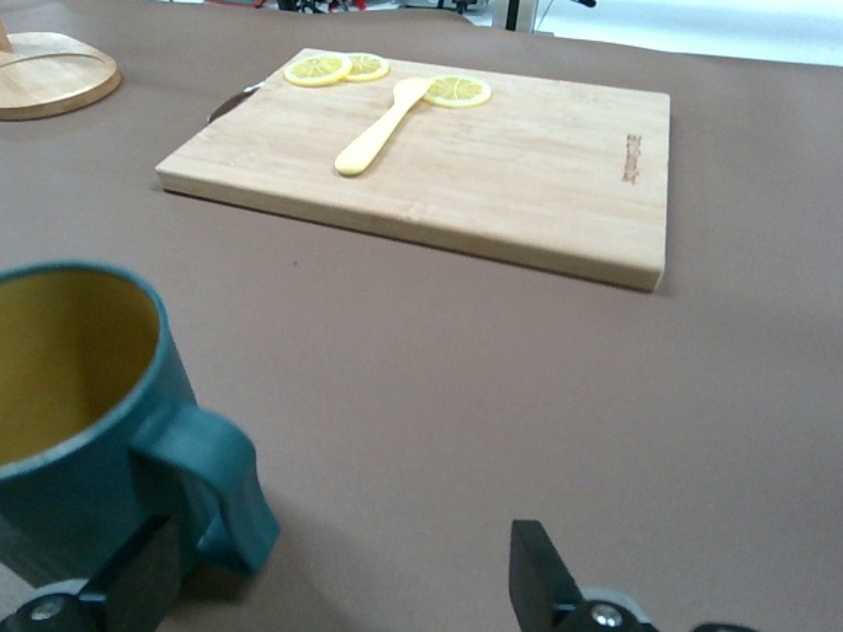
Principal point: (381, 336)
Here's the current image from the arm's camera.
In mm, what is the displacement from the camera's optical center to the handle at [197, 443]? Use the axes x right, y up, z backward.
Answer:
(-49, -28, -149)
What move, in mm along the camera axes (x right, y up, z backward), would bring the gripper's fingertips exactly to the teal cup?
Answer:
(-121, 28, -36)
